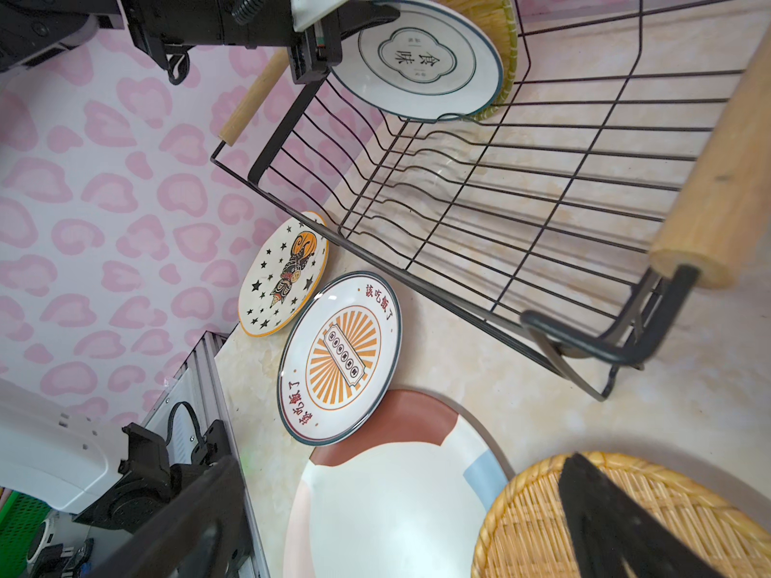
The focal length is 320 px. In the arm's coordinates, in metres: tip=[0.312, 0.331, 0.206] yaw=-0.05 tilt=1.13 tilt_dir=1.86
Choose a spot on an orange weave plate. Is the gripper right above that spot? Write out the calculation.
Orange weave plate: pixel (539, 525)
Where the gripper would land: (552, 492)
Error right in the image ~ -0.009 m
Error up in the image ~ -0.018 m
Image right, in the arm's axes = (cos(yaw), sin(yaw)) = (cos(-0.05), sin(-0.05)) = (0.999, -0.050)
Image up, in the arm's axes = (-sin(yaw), cos(yaw)) = (0.050, 0.999)
Move = error right * image right + error up * image up = -0.009 * (0.999, -0.050) + (-0.018) * (0.050, 0.999) = (-0.010, -0.018) m
Target = tip + move = (0.312, 0.331) + (-0.010, -0.018) = (0.302, 0.313) m
Distance to move = sqrt((-0.010)**2 + (-0.018)**2) = 0.021 m
Lined up (within 0.02 m)? 0.021 >= 0.02, so no
